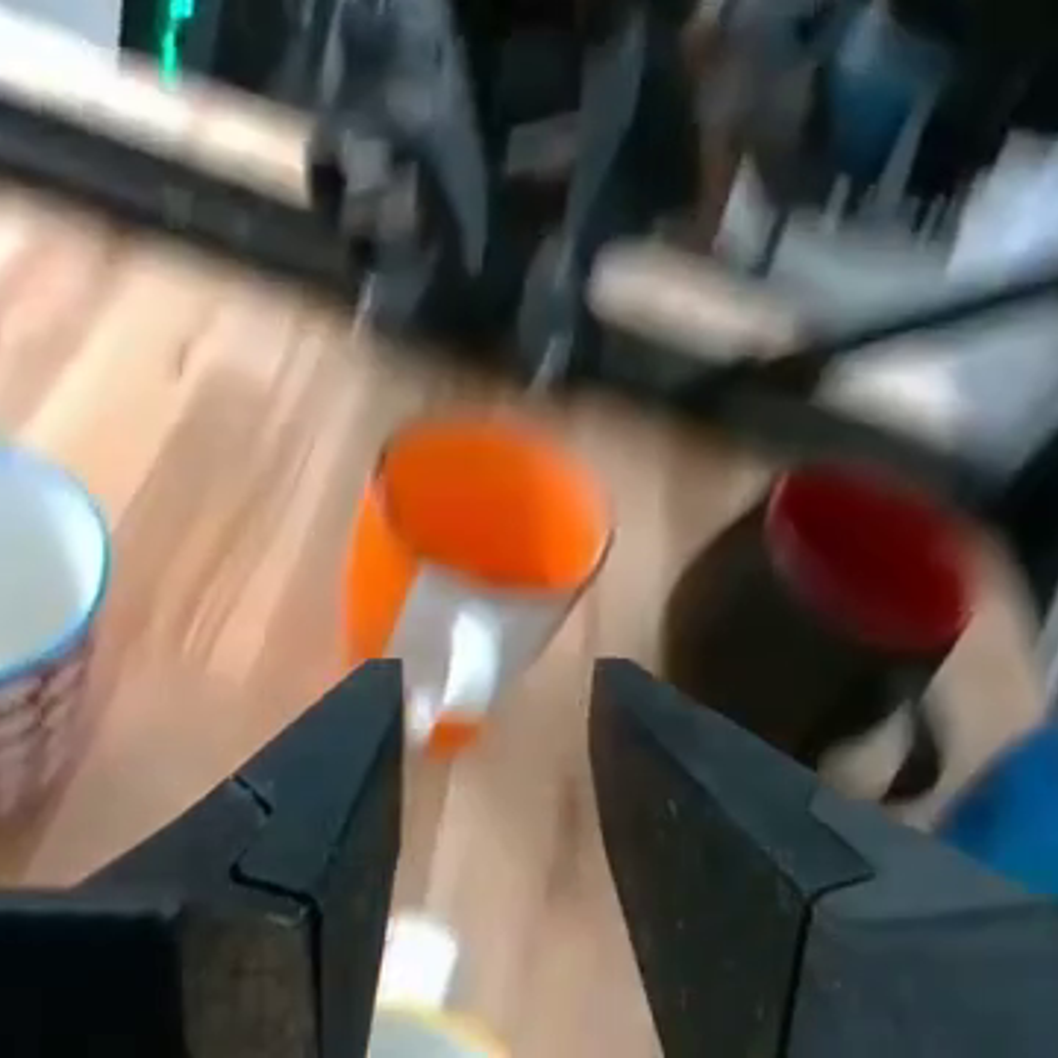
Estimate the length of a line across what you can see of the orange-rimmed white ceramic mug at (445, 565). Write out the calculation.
Real span ≈ 7.8 cm
Edge pixels: (361, 506), (551, 639)
Span in pixels = √((551 − 361)² + (639 − 506)²) = 232 px
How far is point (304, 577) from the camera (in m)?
0.416
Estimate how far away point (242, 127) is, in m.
0.619
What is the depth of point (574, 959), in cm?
33.9
